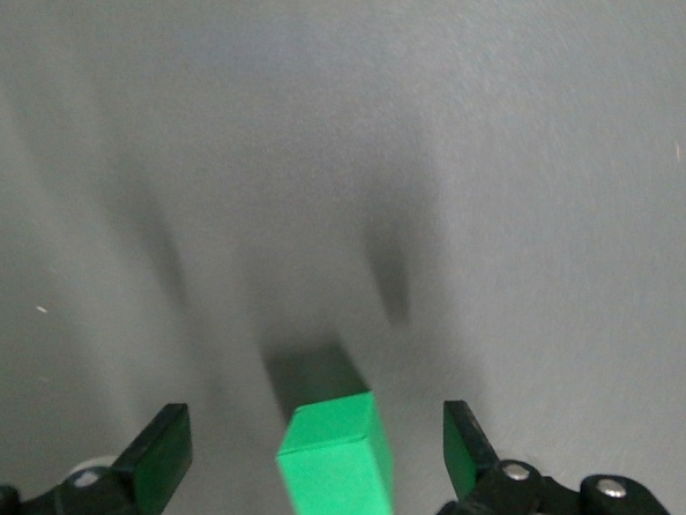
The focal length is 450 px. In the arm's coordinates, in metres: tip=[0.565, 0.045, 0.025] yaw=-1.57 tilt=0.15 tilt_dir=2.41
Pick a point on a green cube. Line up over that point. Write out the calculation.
Green cube: at (335, 465)
Where the gripper would land: (319, 429)
Offset right in the image ~ 0.006 m
Offset up in the image ~ -0.009 m
Image right, in the arm's axes = (cos(yaw), sin(yaw)) = (cos(-1.57), sin(-1.57)) = (0.001, -1.000)
Image up, in the arm's axes = (-sin(yaw), cos(yaw)) = (1.000, 0.001)
Move = offset right * image right + offset up * image up = 0.006 * (0.001, -1.000) + (-0.009) * (1.000, 0.001) = (-0.009, -0.006) m
Target = tip + move = (0.565, 0.045) + (-0.009, -0.006) = (0.556, 0.039) m
Distance to move = sqrt((-0.009)**2 + (-0.006)**2) = 0.011 m
Lined up before moving (within 0.02 m)? 0.011 < 0.02, so yes
